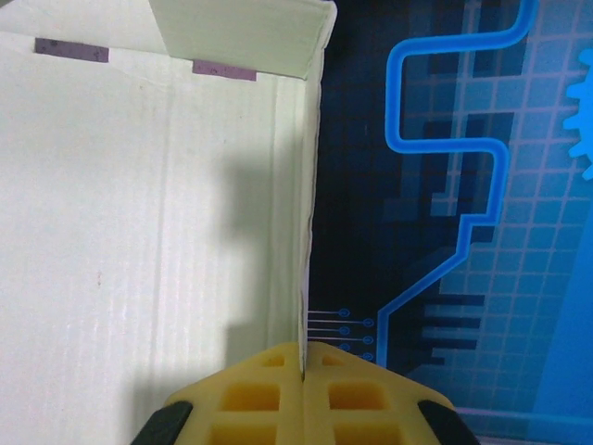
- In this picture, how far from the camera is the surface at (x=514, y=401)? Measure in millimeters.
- approx. 609 mm
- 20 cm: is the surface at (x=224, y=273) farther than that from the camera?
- no
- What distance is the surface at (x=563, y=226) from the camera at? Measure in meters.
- approx. 0.471 m
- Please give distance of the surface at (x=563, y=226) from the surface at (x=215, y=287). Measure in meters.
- approx. 0.524 m
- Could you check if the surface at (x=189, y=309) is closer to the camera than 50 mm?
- no
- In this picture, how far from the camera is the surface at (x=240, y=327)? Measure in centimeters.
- approx. 10.4 cm
